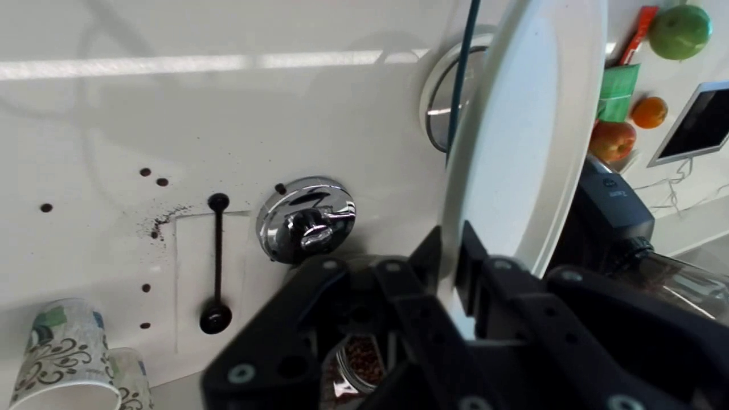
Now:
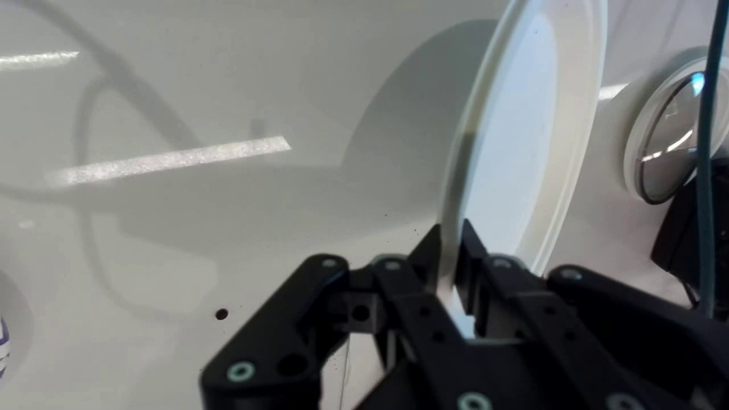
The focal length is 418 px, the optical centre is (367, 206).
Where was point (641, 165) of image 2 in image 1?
[428, 117]
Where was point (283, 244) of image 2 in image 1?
[99, 156]
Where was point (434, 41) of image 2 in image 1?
out of view
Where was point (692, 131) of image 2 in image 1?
hidden
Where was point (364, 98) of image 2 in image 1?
[161, 38]
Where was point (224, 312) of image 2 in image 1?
[48, 208]
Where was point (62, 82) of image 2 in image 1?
out of view
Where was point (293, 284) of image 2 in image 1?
on the gripper
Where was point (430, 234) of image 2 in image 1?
on the gripper
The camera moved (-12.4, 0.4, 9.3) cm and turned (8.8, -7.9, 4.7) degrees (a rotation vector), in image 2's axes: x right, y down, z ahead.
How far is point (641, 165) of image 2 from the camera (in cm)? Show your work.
In image 1: (428, 117)
Lens distortion: small
Without the rotation = (428, 117) rotated by (-8.8, 7.9, -4.7) degrees = (481, 174)
Disparity in x = 481 - 641 = -160 px
Pixels from centre = 481 - 367 = 114 px
Depth = (focal length * move right - pixels from centre * move ahead) / disparity = (418 * (-12.4) - 114 * 9.3) / (-160) = (-5183.2 - 1060.2) / (-160) = -6243.4 / (-160) = 39.0 cm
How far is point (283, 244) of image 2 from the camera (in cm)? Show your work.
In image 1: (99, 156)
Lens distortion: small
Without the rotation = (99, 156) rotated by (-8.8, 7.9, -4.7) degrees = (174, 240)
Disparity in x = 174 - 283 = -109 px
Pixels from centre = 174 - 367 = -193 px
Depth = (focal length * move right - pixels from centre * move ahead) / disparity = (418 * (-12.4) - (-193) * 9.3) / (-109) = (-5183.2 - (-1794.9)) / (-109) = -3388.3 / (-109) = 31.1 cm
